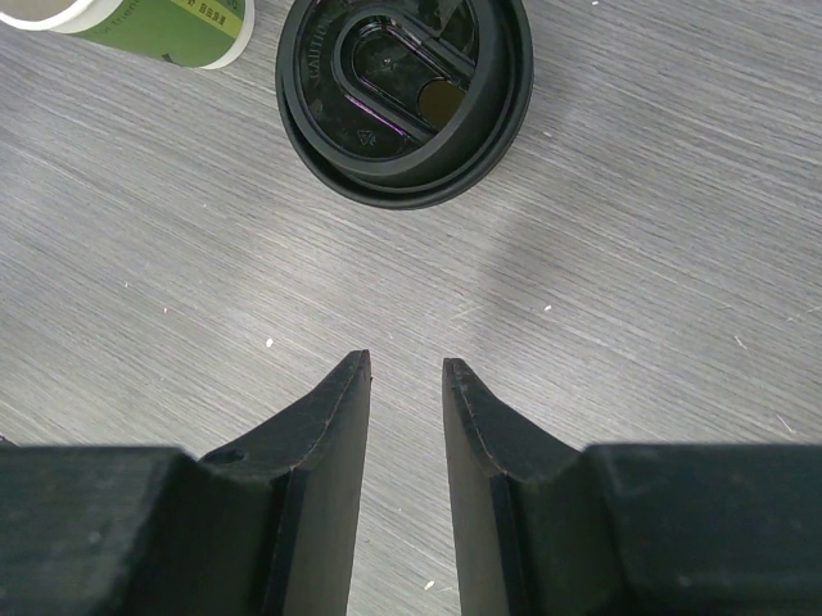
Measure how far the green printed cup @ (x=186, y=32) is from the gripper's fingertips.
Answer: 21.1 cm
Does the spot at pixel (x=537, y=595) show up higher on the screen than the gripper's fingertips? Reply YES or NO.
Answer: NO
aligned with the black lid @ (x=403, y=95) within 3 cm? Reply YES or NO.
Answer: NO
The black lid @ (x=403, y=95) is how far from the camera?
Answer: 15.9 cm
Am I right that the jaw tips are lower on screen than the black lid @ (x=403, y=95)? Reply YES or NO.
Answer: YES
